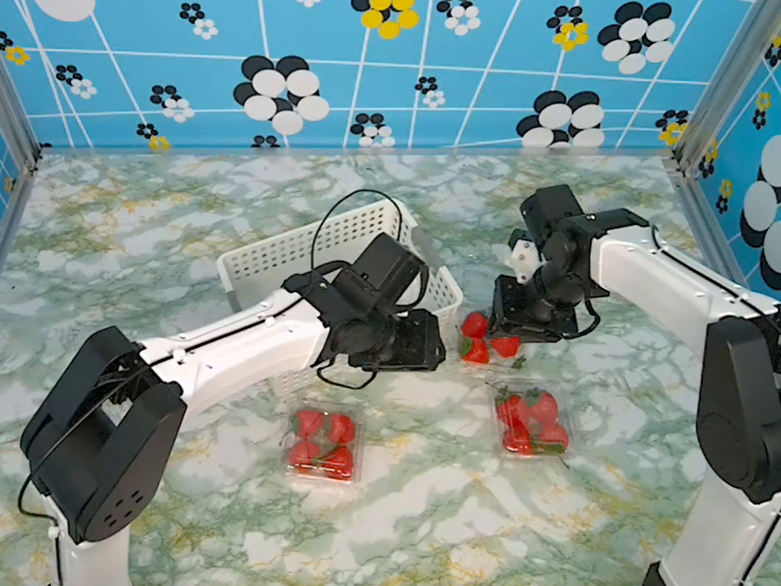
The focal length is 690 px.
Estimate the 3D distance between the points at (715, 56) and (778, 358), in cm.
73.6
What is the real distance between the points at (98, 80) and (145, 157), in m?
0.157
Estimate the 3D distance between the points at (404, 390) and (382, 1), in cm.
57.2
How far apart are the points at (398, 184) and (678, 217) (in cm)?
46.6
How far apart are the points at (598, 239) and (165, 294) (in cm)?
63.6
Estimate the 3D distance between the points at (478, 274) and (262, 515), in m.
0.470
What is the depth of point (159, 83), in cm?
116.8
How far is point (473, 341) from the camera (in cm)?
95.1
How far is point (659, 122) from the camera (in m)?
1.224
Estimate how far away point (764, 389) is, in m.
0.498
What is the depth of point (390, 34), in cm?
109.3
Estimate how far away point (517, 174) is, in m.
1.200
